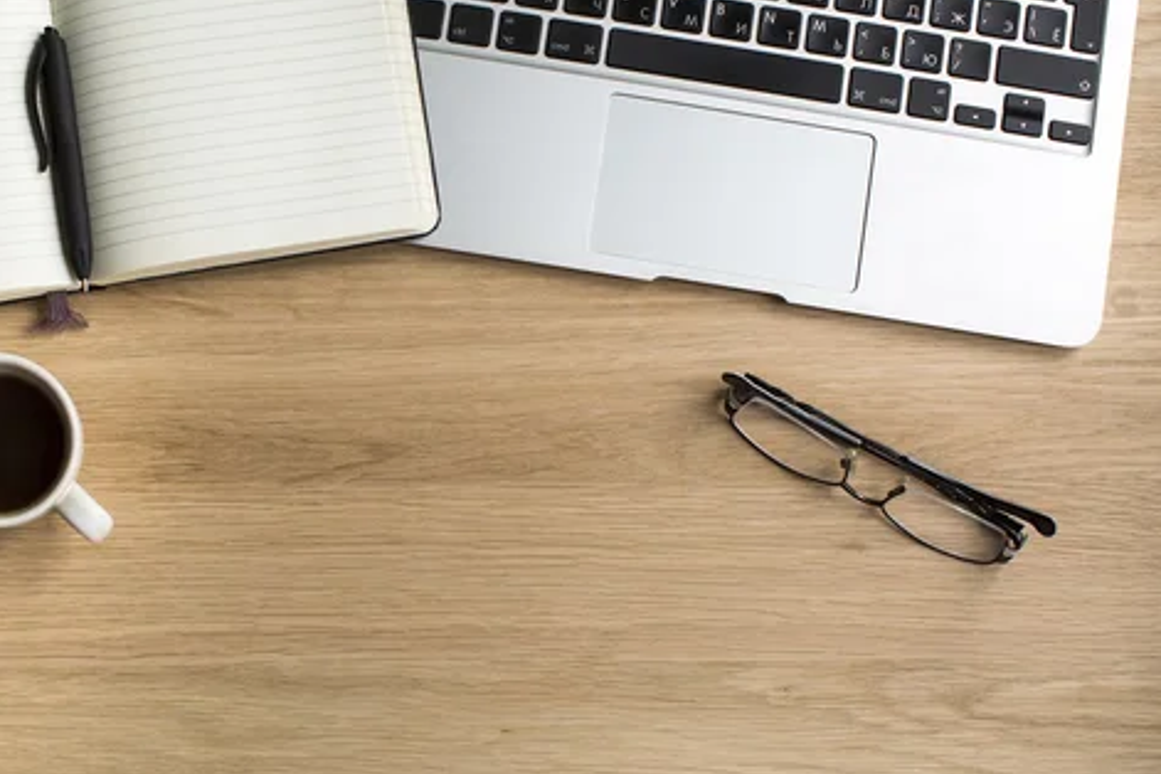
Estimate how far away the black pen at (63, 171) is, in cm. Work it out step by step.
Edges: (43, 30), (82, 288)
True span across the line of sight ≈ 13.8 cm
Span in the image = √((82 - 43)² + (288 - 30)²) = 261 px
Focal length ≈ 1320 px
Distance = focal length × true span / span in the image = 1320 × 13.8 / 261 = 69.8 cm
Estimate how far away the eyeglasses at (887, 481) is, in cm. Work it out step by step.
Edges: (722, 376), (1054, 535)
True span across the line of sight ≈ 21.1 cm
Span in the image = √((1054 - 722)² + (535 - 376)²) = 368 px
Distance = focal length × true span / span in the image = 1320 × 21.1 / 368 = 75.7 cm
